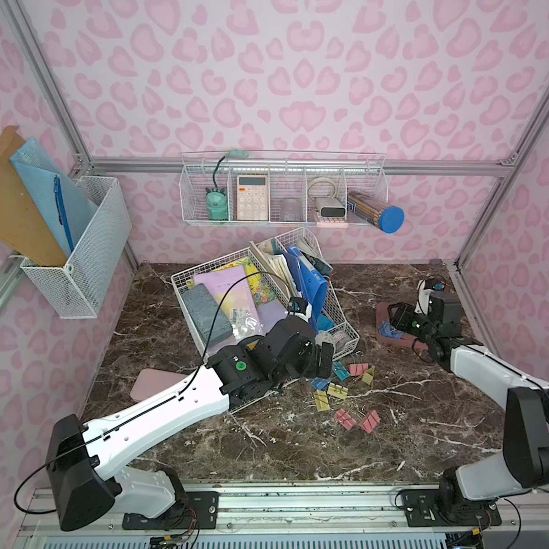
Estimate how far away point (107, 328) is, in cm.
111.4
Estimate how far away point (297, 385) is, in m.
0.94
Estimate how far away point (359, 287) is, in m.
1.16
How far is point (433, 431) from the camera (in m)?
0.86
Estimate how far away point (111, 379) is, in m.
0.96
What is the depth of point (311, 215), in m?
0.93
